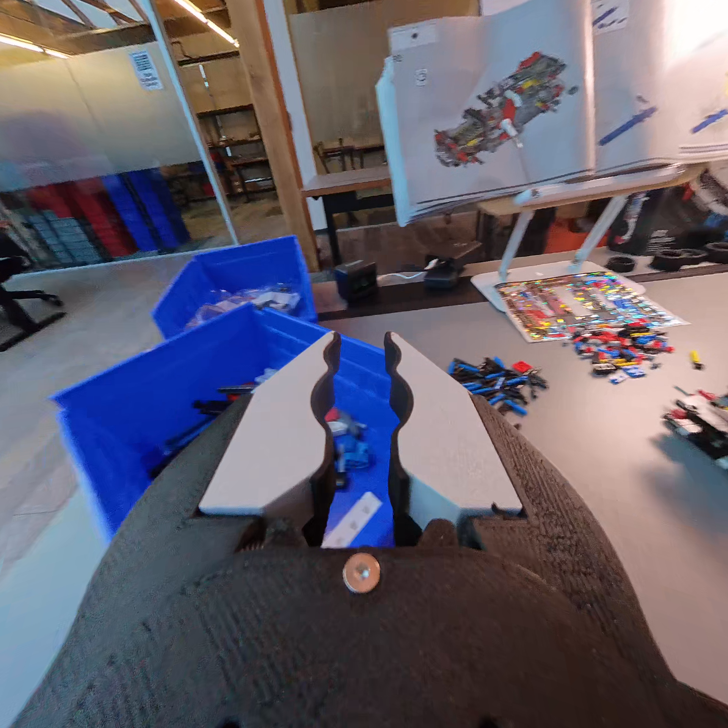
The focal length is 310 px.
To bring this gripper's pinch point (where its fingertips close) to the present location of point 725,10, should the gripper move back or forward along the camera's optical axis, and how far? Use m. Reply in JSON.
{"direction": "forward", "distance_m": 0.223}

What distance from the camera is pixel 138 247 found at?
4.286 meters

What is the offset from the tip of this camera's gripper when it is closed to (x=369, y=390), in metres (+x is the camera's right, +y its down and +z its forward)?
(0.005, 0.041, 0.147)

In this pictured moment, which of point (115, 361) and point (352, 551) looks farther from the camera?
point (115, 361)

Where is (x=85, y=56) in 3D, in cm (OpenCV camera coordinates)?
(-260.8, -287.7, 286.0)

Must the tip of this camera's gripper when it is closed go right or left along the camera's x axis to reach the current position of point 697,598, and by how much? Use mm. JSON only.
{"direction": "right", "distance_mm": 206}

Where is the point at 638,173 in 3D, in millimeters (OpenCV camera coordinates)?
(348, -241, 387)

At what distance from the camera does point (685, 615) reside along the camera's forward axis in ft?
0.603

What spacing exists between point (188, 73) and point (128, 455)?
6024mm

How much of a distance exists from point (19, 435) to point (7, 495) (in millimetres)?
428

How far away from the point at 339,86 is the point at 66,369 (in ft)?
11.195

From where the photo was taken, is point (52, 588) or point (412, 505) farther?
point (52, 588)

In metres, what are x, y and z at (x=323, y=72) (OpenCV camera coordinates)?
(-0.392, -2.830, 2.967)

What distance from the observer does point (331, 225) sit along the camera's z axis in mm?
2014

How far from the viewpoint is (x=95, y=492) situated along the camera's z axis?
0.186 meters

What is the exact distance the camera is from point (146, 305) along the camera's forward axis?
2.598 meters

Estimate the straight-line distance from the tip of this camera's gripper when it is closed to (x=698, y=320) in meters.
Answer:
0.509

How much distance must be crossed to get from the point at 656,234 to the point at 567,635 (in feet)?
2.499

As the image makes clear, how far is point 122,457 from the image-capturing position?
285 millimetres

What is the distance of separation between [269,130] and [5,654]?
8.699 ft

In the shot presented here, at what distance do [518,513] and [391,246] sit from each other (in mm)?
3239

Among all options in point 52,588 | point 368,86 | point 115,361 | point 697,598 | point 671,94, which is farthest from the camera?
point 368,86

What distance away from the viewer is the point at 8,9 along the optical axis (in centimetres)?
297.2

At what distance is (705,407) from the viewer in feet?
0.796

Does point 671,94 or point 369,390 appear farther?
point 671,94

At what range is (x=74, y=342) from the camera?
2202mm

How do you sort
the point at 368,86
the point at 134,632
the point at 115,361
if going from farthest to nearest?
1. the point at 368,86
2. the point at 115,361
3. the point at 134,632
